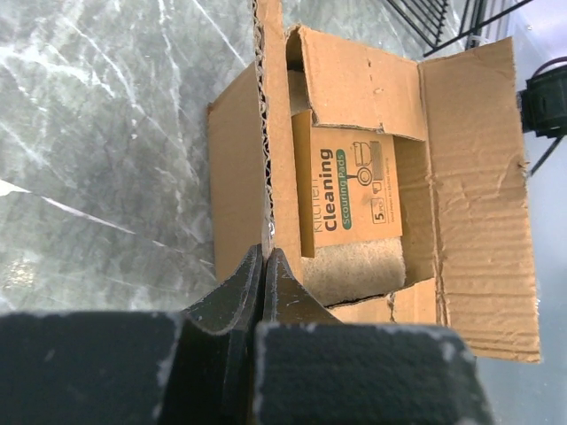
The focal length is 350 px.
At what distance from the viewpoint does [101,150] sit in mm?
252

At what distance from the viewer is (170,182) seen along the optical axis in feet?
0.911

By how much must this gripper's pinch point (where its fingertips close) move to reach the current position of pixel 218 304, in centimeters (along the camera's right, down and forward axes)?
(-1.0, 0.4, -6.4)

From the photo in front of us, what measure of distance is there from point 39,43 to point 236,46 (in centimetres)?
15.4

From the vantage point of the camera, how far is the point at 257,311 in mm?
85

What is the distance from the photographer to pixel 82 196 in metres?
0.243

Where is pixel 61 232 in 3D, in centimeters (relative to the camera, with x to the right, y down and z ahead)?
(-15.1, 1.2, 23.5)

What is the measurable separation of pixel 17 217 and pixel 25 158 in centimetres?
3.9

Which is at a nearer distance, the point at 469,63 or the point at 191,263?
the point at 469,63

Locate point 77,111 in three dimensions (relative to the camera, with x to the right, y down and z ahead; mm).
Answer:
(-146, -74, 245)

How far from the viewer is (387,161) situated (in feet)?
0.801

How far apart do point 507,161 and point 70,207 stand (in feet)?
0.959

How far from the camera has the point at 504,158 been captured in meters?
0.219

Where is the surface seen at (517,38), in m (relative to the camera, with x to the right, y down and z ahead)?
(0.443, -0.332, 0.645)

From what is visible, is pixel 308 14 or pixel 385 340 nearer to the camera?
pixel 385 340

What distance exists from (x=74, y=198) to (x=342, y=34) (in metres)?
0.328

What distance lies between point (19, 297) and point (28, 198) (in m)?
0.064

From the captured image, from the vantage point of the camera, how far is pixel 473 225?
0.229m

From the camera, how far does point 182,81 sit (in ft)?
0.945

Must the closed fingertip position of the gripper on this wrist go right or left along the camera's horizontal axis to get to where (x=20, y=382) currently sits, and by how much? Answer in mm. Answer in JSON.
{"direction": "left", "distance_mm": 17}

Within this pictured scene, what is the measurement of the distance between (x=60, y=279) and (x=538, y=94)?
578 millimetres

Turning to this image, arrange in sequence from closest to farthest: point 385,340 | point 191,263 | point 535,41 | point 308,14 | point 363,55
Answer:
point 385,340, point 363,55, point 191,263, point 308,14, point 535,41

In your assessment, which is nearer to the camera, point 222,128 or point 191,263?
point 222,128

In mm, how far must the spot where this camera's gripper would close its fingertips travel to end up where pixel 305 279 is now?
70

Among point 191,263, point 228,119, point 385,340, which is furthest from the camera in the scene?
point 191,263

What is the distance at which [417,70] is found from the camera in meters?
0.245

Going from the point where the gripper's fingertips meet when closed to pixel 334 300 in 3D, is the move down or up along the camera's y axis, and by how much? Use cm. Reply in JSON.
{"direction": "down", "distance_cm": 3.8}
